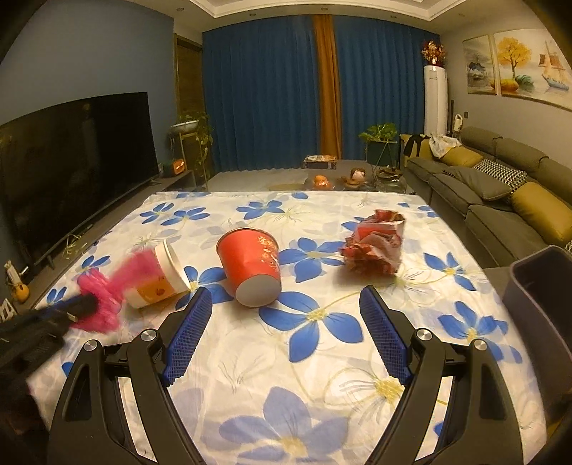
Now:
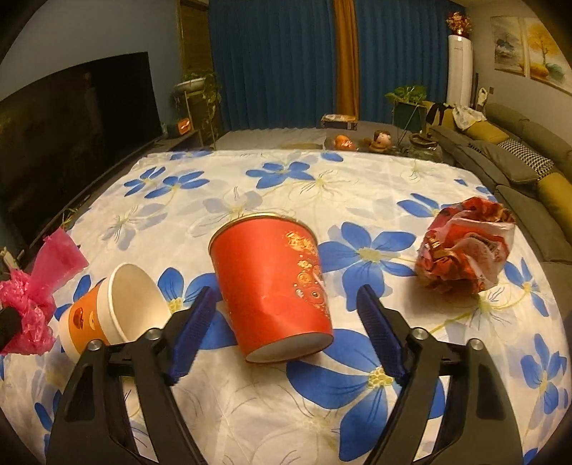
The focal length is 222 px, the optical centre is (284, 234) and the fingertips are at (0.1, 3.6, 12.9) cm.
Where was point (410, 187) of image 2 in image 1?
[355, 213]
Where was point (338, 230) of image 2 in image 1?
[295, 242]
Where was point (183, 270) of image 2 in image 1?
[196, 266]
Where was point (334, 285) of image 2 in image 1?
[289, 270]
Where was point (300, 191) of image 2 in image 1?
[273, 220]
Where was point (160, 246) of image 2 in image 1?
[179, 254]
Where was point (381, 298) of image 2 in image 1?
[317, 277]
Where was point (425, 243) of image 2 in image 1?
[346, 243]
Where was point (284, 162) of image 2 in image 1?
[264, 201]
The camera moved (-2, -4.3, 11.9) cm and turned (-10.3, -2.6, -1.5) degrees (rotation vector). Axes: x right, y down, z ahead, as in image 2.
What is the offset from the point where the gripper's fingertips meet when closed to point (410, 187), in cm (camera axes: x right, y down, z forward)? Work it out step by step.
Same point in image 1: (355, 213)
Lens distortion: too large to triangulate
Estimated depth ≈ 26.6 cm
Right of the camera ≈ 17.4 cm
Down from the camera ≈ -6.4 cm
Offset = (right, down, depth) - fingertips = (17.4, -6.4, 26.6) - (0.1, 3.6, 12.9) = (17.3, -10.0, 13.7) cm
If I closed now, would that point be between the fingertips? no
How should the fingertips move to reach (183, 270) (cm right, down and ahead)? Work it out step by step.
Same point in image 1: (196, 266)
Lens distortion: small
With the camera's turn undone = (196, 266) rotated by (10.3, 2.6, 1.5) degrees = (208, 224)
Shift in y = 224 - 270 = -46 px
Pixels from centre = 224 - 234 = -10 px
Depth = (focal length · move down - pixels from centre · move ahead) / shift = (222 · (-4.3) - (-10) · 11.9) / (-46) = (-954.6 - (-119)) / (-46) = -835.6 / (-46) = 18.2 cm
Right of the camera ≈ -9.1 cm
Down from the camera ≈ 3.3 cm
Offset = (right, down, depth) - fingertips = (-9.1, 3.3, 18.2) - (0.1, 3.6, 12.9) = (-9.2, -0.3, 5.3) cm
If I closed now, would that point be between the fingertips? no
